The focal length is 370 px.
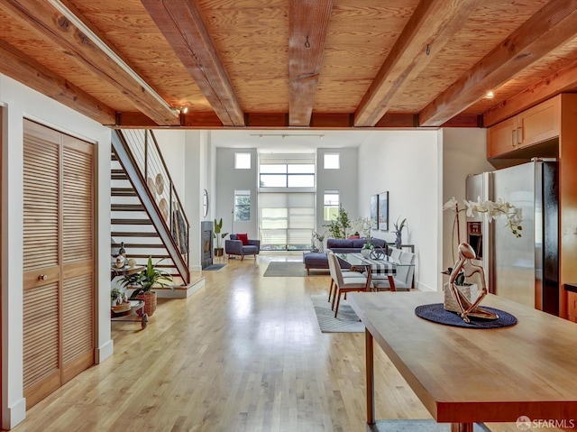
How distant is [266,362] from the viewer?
3.29 m

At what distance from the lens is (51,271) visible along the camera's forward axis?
273 centimetres

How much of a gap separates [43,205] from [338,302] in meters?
3.38

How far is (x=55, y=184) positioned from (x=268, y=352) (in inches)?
91.6

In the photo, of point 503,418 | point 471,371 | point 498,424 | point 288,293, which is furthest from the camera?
point 288,293

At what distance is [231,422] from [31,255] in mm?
1751

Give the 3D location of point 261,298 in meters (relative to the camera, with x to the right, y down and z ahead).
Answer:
(-0.43, 1.34, 6.02)

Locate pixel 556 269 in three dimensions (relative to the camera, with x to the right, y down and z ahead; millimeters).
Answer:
(2283, 453, 3135)

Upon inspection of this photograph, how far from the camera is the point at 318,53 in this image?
2.00 metres

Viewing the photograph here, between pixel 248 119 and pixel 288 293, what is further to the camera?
pixel 288 293

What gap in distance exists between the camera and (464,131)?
460cm

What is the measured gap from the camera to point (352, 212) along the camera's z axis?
13.0 m

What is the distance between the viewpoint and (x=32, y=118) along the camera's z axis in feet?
8.20

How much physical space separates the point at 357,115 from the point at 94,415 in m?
3.04

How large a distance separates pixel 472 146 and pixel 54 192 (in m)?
4.45

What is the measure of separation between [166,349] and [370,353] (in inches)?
87.1

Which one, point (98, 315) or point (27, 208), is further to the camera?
point (98, 315)

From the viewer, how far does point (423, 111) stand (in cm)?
334

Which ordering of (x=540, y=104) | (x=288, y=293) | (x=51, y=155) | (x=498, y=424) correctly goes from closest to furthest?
(x=498, y=424)
(x=51, y=155)
(x=540, y=104)
(x=288, y=293)

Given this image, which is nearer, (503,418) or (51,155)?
(503,418)

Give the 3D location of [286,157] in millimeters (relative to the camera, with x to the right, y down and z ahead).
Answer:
(-83, -2165, 13609)

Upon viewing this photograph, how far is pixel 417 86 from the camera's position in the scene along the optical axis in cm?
277

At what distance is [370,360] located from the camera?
7.56 ft
